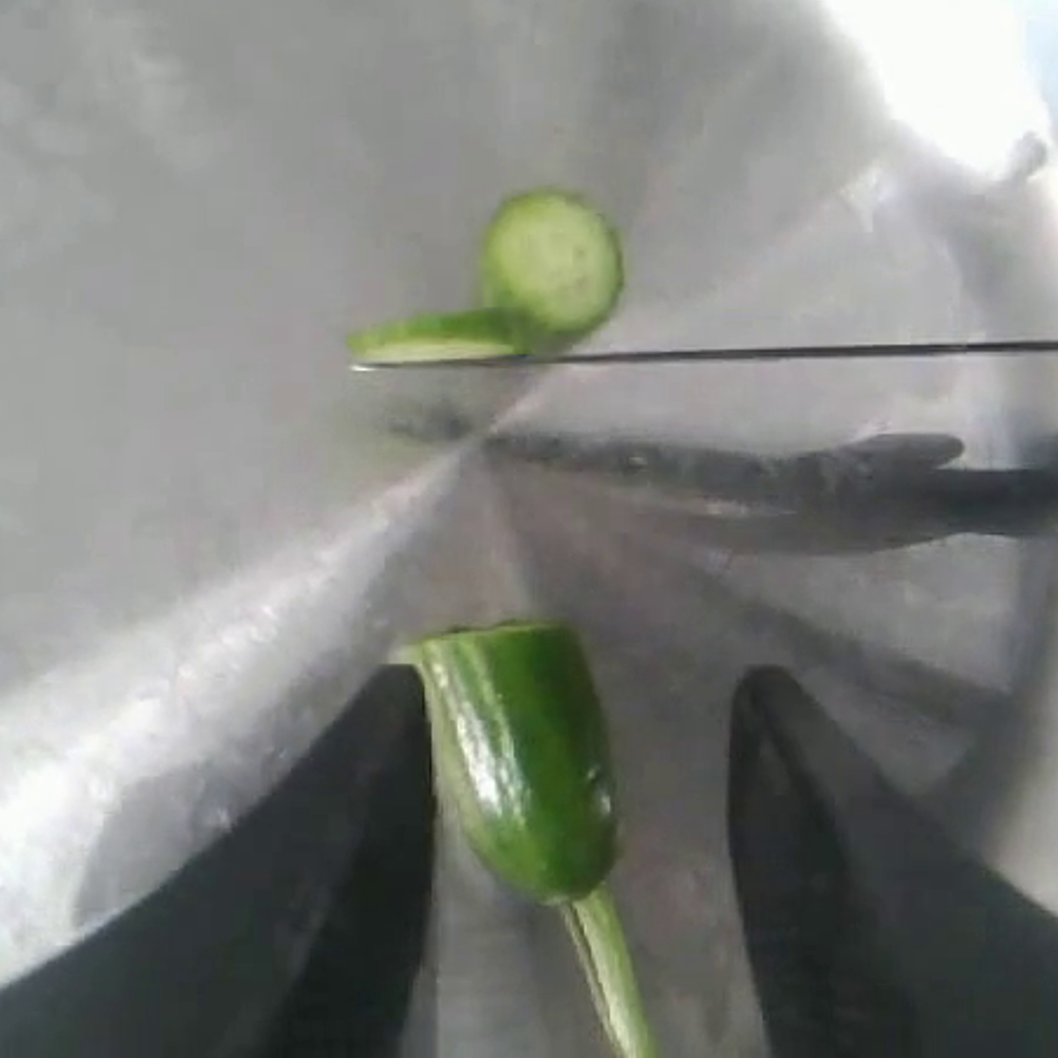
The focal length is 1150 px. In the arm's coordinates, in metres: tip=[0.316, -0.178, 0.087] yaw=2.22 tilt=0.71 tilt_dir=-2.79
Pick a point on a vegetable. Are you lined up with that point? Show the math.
Vegetable: at (512, 700)
Where the gripper would land if it went straight down: (511, 766)
Offset right in the image ≈ -0.001 m
Offset up in the image ≈ 0.009 m
Image right, in the arm's axes = (cos(yaw), sin(yaw)) = (cos(2.22), sin(2.22)) = (-0.605, 0.797)
Image up, in the arm's axes = (-sin(yaw), cos(yaw)) = (-0.797, -0.605)
Move = offset right · image right + offset up · image up = -0.001 · (-0.605, 0.797) + 0.009 · (-0.797, -0.605) = (-0.007, -0.006) m
New position = tip + move = (0.316, -0.178) + (-0.007, -0.006) = (0.309, -0.184) m
Distance to move = √((-0.007)² + (-0.006)²) = 0.009 m
Lined up (within 0.02 m)? 0.009 < 0.02, so yes
